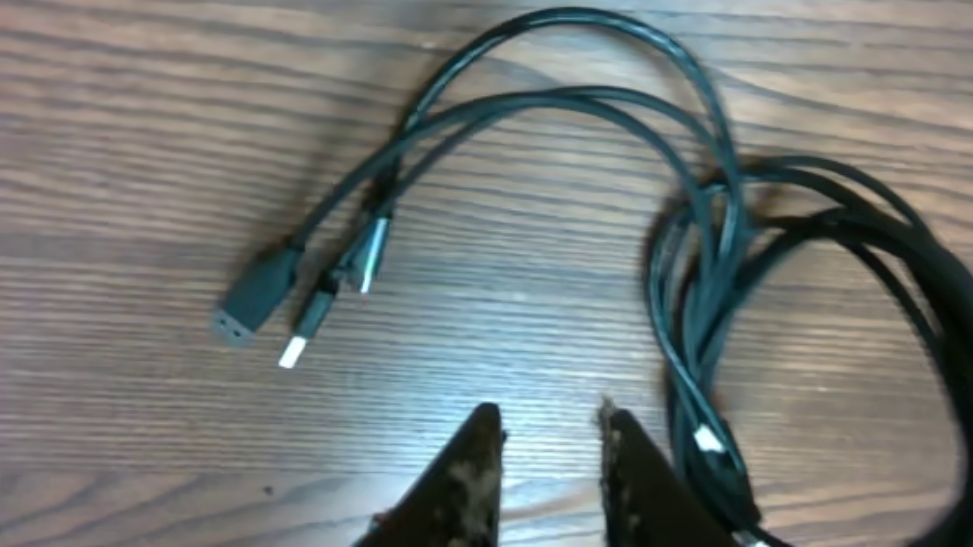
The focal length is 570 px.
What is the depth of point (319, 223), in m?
0.18
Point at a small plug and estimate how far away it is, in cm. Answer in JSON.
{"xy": [260, 291], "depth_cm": 17.8}
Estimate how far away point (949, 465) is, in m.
0.25
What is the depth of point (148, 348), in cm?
19.0
